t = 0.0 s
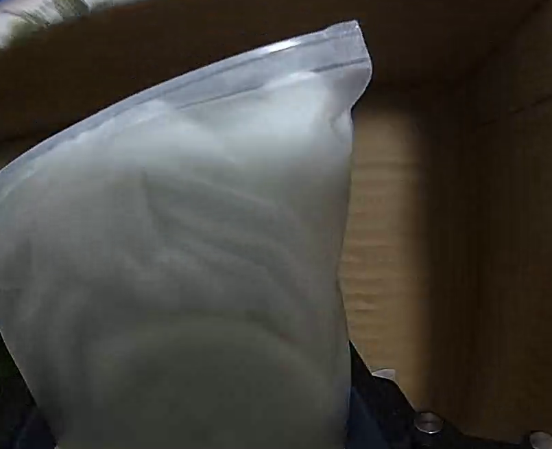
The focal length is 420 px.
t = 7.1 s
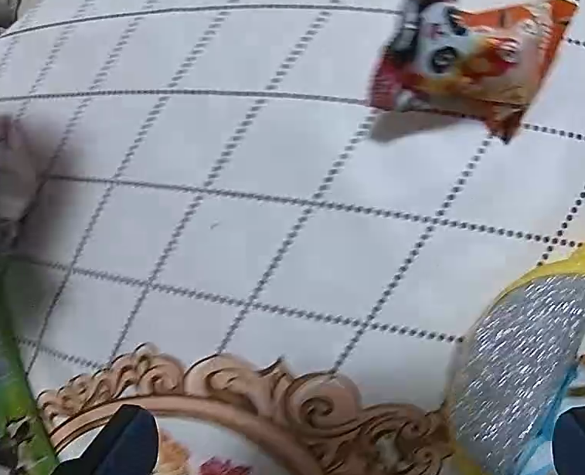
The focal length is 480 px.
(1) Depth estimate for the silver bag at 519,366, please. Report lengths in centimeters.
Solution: 20.3
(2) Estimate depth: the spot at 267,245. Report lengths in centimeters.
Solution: 26.5
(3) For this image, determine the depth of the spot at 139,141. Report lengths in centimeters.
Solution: 29.0
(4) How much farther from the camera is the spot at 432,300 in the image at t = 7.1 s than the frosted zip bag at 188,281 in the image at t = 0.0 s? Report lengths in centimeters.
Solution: 16.2
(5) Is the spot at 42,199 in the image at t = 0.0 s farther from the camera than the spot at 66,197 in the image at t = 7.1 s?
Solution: No
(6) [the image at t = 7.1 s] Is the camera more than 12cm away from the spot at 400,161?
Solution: Yes
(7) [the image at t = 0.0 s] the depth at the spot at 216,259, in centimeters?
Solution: 7.8
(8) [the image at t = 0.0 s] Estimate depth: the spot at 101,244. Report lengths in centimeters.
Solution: 7.5
